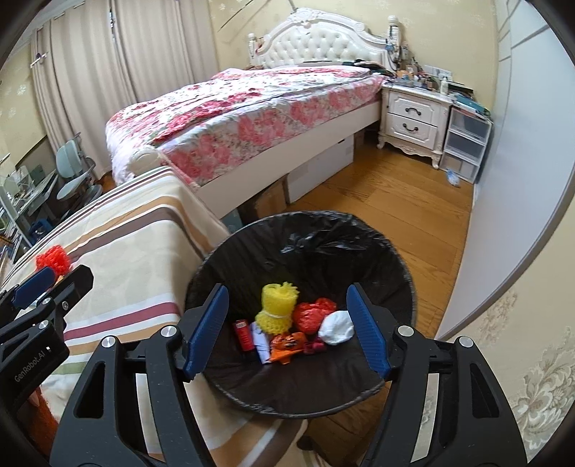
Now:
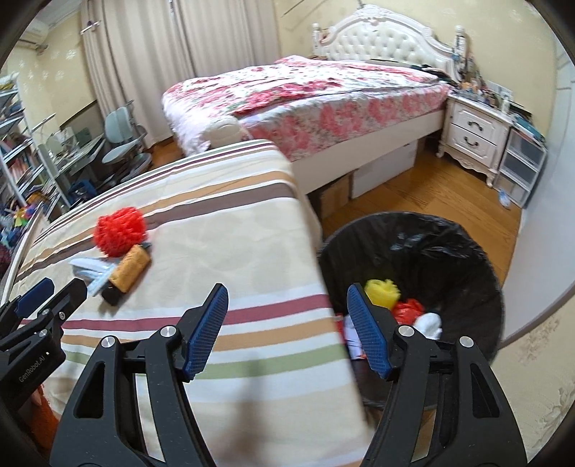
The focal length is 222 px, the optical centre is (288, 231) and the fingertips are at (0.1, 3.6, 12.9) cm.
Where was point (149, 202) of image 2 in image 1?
[76, 238]
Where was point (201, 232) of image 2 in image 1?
[102, 260]
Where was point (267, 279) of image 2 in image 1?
[134, 293]
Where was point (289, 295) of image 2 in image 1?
[146, 304]
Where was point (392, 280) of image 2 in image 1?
[291, 282]
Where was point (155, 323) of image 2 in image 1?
[73, 333]
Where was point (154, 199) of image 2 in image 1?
[79, 235]
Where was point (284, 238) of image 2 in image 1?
[151, 257]
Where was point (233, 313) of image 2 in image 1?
[111, 321]
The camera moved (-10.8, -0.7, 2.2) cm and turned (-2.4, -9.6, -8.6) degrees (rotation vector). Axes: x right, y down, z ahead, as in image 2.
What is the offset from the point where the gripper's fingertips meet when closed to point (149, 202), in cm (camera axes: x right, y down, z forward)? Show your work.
In image 1: (76, 238)
Lens distortion: too large to triangulate
Depth ≈ 28.1 cm
Right of the camera ≈ -20.6 cm
Down from the camera ≈ -4.3 cm
From the fingertips = (right, down, depth) − fingertips = (-20.6, -4.3, 28.1) − (0.1, 3.6, 12.9) = (-20.7, -7.9, 15.2) cm
Between the fingers? no
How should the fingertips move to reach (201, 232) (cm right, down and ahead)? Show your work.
In image 1: (102, 260)
Lens distortion: too large to triangulate
Depth ≈ 22.0 cm
Right of the camera ≈ -9.1 cm
Down from the camera ≈ 0.1 cm
From the fingertips = (right, down, depth) − fingertips = (-9.1, 0.1, 22.0) − (0.1, 3.6, 12.9) = (-9.2, -3.5, 9.1) cm
Between the fingers? no
